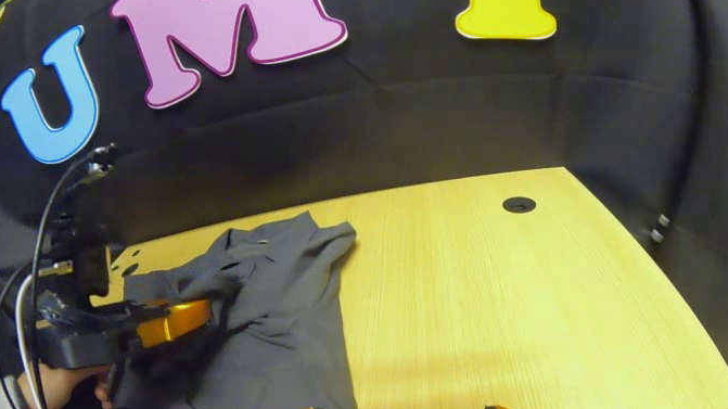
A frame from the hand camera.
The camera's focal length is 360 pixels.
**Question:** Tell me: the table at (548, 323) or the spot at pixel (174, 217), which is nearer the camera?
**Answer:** The table at (548, 323)

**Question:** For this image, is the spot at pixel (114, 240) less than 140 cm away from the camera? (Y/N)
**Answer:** Y

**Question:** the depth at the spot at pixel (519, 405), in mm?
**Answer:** 210 mm

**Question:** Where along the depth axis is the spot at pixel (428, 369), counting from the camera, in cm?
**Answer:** 27.3 cm

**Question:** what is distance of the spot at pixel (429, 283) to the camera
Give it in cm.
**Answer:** 39.0 cm

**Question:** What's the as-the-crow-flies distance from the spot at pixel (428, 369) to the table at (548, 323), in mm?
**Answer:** 128 mm

